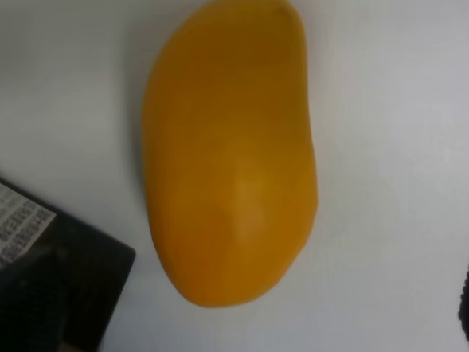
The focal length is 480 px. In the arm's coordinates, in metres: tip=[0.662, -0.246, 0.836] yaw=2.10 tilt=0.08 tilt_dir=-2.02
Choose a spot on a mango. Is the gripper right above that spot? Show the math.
Mango: pixel (232, 153)
Going straight down, the gripper lands at: (272, 209)
Gap right in the picture ~ -0.013 m
Gap up in the picture ~ 0.021 m
Picture right, in the arm's axes = (cos(yaw), sin(yaw)) = (cos(2.10), sin(2.10)) = (-0.505, 0.863)
Picture up, in the arm's axes = (-sin(yaw), cos(yaw)) = (-0.863, -0.505)
Move = gap right * picture right + gap up * picture up = -0.013 * (-0.505, 0.863) + 0.021 * (-0.863, -0.505) = (-0.012, -0.022) m
Goal = tip + move = (0.662, -0.246) + (-0.012, -0.022) = (0.650, -0.268) m
Length of the move = sqrt((-0.012)**2 + (-0.022)**2) = 0.025 m
Lined up (within 0.02 m)? 0.025 >= 0.02, so no
